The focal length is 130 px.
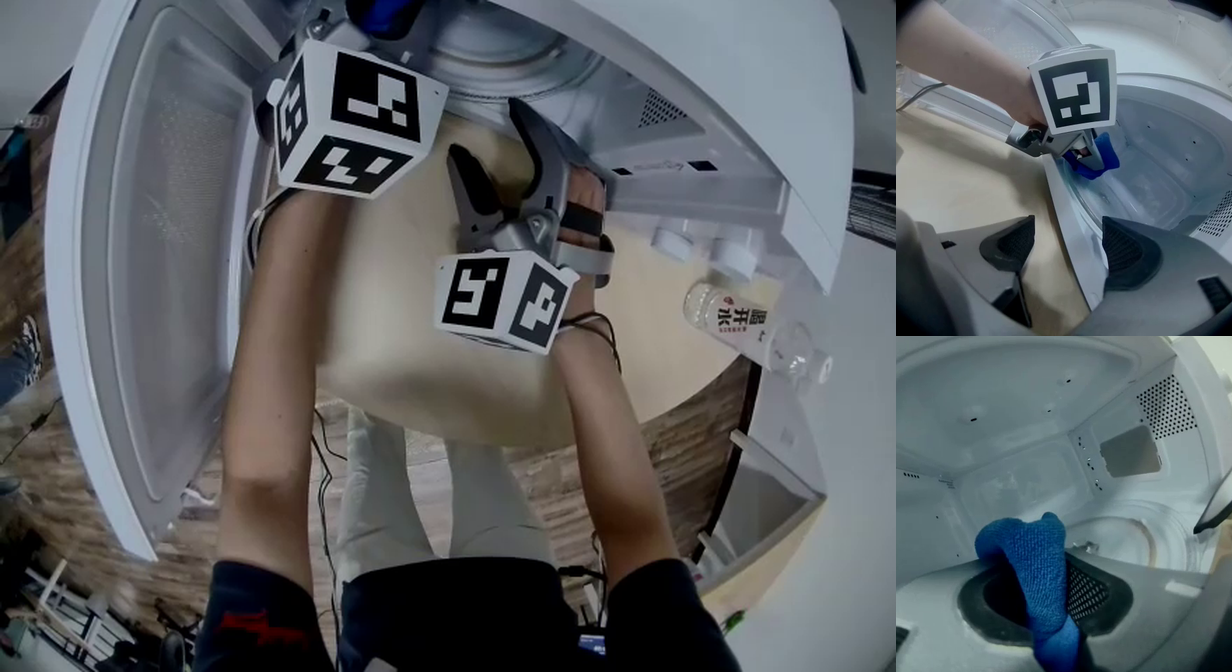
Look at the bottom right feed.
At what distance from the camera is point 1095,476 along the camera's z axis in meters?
0.30

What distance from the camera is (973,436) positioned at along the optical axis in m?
0.12

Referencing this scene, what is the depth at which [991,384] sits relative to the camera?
0.238 feet

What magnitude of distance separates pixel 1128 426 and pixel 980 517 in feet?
1.04

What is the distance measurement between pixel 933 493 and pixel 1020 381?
0.18 m

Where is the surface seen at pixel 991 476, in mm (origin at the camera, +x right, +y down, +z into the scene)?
(-147, -55, 233)

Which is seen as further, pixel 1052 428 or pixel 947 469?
pixel 1052 428

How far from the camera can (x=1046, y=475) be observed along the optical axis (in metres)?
0.29

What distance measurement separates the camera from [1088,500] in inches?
13.48

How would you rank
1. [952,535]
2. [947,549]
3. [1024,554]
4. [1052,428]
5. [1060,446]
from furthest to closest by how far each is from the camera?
[1060,446], [1052,428], [952,535], [947,549], [1024,554]

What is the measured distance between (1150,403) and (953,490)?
34.5 cm

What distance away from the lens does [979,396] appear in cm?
7.6

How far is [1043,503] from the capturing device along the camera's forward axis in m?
0.30

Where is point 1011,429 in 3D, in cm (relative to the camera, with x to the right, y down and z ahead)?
(-7.6, -10.9, 16.1)

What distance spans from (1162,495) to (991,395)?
0.837 ft

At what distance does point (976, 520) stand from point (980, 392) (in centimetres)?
23.4

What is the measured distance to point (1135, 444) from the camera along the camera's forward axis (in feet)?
0.60

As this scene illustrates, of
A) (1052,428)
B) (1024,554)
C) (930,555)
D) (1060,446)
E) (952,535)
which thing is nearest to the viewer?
(1024,554)

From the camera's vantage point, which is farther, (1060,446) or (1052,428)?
(1060,446)

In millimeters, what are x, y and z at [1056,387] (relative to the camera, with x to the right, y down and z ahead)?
(-4, -137, 120)

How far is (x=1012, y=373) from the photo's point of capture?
0.238ft

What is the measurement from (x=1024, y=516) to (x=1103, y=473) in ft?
0.65

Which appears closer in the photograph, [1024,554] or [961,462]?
[1024,554]
